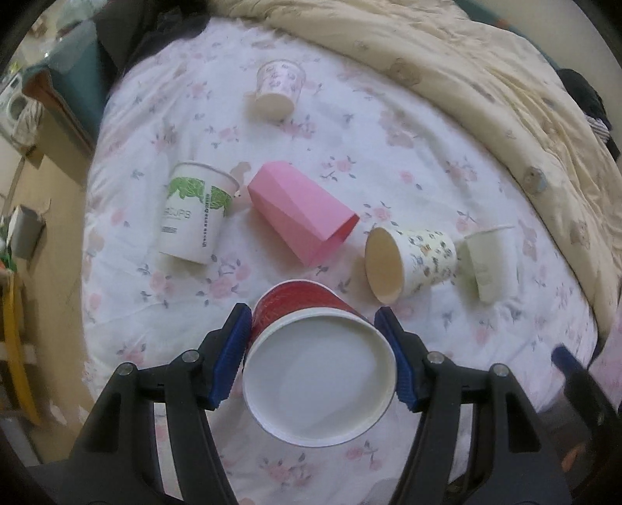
(1) With the spot at pixel (440, 199) as zero, what's the depth of the spot at pixel (341, 79) in inches? Roughly is fine. Write numbers in words.
Solution: two inches
(2) Please determine how far apart the pink faceted cup seen at (299, 214) and the small floral cup seen at (278, 93) are. In inches, please. Roughly is fine. Write numbers in words.
Solution: seven inches
(3) Given the floral bedsheet seen at (350, 136) and the small floral cup seen at (278, 93), return the one closer to the camera.
Solution: the small floral cup
(4) distance from camera to the white cup seen at (492, 268) in inches? Roughly is fine. Write numbers in words.
Solution: eight inches
(5) Need depth of the spot at pixel (476, 99) from the camera. In inches, please. Roughly is fine. Write numbers in words.
Solution: ten inches
(6) Tell me the distance from the viewpoint to the cartoon-print cup seen at (412, 264). In inches, please. Roughly is fine. Write numbers in words.
Solution: seven inches
(7) which of the spot at pixel (465, 248) and the green-print cup seen at (194, 214) does the camera see from farther away
Solution: the spot at pixel (465, 248)
(8) Need depth of the pink faceted cup seen at (299, 214) from the camera. In inches, please. Roughly is fine. Write numbers in words.
Solution: seven inches
